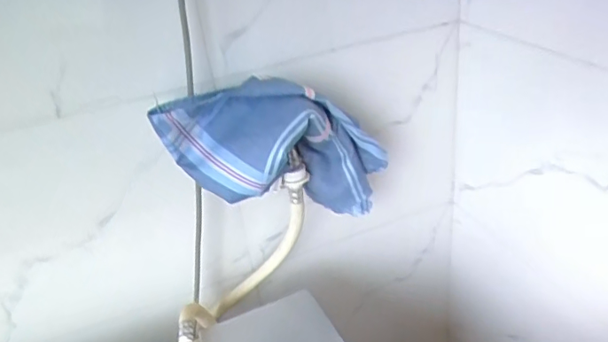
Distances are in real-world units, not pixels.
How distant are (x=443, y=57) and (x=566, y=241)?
0.30m

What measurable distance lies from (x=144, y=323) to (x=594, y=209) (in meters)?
0.60

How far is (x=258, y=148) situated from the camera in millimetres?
590

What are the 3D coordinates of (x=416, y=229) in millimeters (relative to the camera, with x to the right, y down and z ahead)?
(191, 99, 906)

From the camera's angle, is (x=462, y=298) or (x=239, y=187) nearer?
(x=239, y=187)

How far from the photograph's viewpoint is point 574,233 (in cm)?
69.0

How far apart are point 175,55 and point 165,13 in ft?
0.15

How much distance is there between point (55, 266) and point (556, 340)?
0.72 meters

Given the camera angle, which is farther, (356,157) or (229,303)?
(229,303)

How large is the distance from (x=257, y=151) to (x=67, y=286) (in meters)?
0.33

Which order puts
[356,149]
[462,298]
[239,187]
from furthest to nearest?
[462,298], [356,149], [239,187]

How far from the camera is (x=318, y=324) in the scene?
0.73m

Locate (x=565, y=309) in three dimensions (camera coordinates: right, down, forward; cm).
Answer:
(38.5, 20.4, 78.0)

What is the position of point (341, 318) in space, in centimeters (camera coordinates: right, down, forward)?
(7.3, 28.4, 102.2)

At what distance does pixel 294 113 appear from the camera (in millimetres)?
600

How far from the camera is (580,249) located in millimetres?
699

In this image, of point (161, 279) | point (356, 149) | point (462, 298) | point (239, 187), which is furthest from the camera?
point (462, 298)

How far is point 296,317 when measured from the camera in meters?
0.73

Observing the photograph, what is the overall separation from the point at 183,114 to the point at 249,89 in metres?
0.09

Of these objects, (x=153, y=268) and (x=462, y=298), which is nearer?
(x=153, y=268)

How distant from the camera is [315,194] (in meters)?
0.69

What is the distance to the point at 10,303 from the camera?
68.2 cm

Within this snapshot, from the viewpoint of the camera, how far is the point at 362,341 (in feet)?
3.56
